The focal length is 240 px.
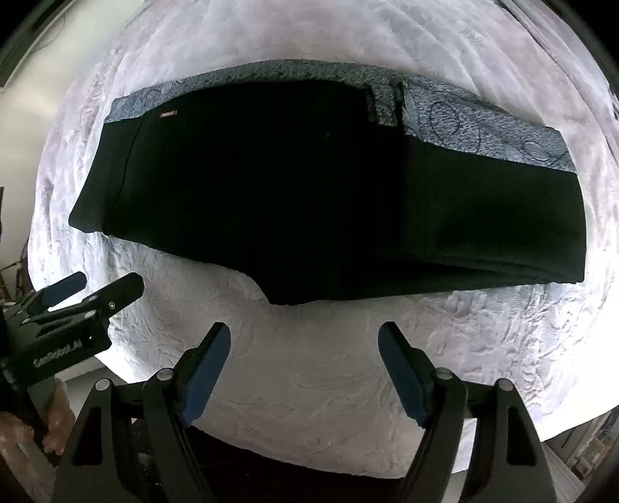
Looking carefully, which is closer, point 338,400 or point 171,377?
point 171,377

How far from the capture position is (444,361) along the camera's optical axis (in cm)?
14.9

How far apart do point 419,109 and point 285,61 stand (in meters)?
0.123

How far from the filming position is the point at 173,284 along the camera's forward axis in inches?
7.17

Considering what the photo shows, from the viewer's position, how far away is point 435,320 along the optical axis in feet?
0.512

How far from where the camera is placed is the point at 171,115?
176mm

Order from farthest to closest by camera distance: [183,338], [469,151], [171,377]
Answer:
[183,338], [469,151], [171,377]

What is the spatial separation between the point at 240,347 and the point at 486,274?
7.90 inches

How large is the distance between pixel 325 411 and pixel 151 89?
0.389 meters

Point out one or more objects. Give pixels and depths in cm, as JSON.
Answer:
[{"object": "blue patterned cloth", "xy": [483, 120], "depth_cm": 12.5}, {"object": "black fabric pants", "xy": [271, 185], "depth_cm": 16.5}, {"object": "small reddish label", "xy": [168, 114], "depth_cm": 17.7}, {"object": "bedspread", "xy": [310, 371], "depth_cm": 16.1}]

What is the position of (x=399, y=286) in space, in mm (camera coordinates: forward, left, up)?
(156, -67, -17)

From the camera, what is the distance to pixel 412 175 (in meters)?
0.140

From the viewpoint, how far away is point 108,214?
0.640 feet

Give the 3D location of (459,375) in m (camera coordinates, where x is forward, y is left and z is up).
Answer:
(0.142, -0.125, -0.091)

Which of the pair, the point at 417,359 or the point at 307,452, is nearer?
the point at 417,359

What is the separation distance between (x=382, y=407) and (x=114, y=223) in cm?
30.9

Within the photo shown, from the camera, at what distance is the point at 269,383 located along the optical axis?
6.44 inches

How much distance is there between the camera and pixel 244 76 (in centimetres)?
16.0
